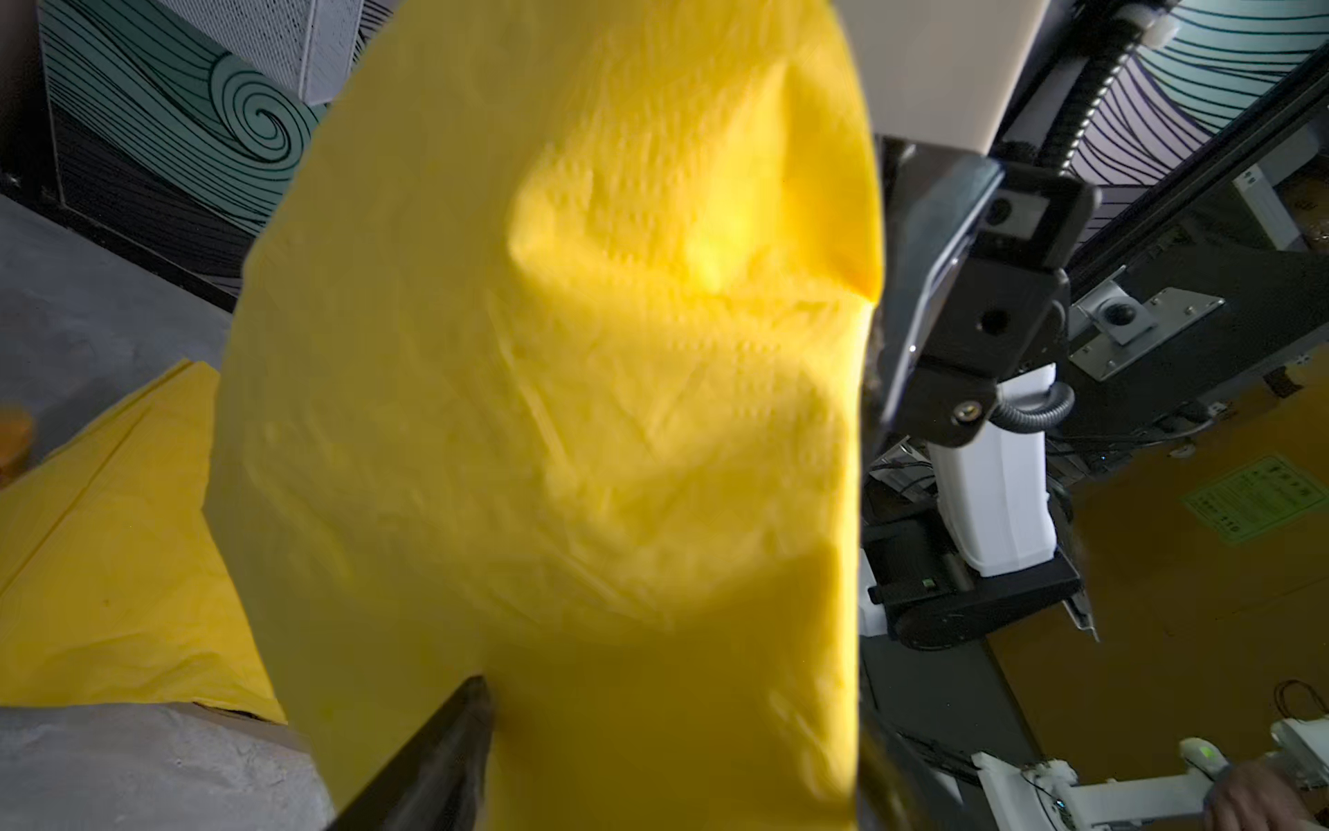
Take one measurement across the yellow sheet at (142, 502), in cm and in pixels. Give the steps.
Real size ~ 21.9 cm
Opposite edges: (142, 389), (142, 702)
Apparent size = 702 - 389 = 313 px
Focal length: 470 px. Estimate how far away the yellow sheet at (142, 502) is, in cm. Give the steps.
Depth = focal length * real size / apparent size = 470 * 21.9 / 313 = 32.9 cm
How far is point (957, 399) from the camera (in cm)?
13.4
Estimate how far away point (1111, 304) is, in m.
0.534
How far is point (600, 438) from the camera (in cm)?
6.4
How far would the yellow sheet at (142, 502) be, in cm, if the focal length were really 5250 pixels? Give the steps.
Depth = focal length * real size / apparent size = 5250 * 21.9 / 313 = 367.3 cm
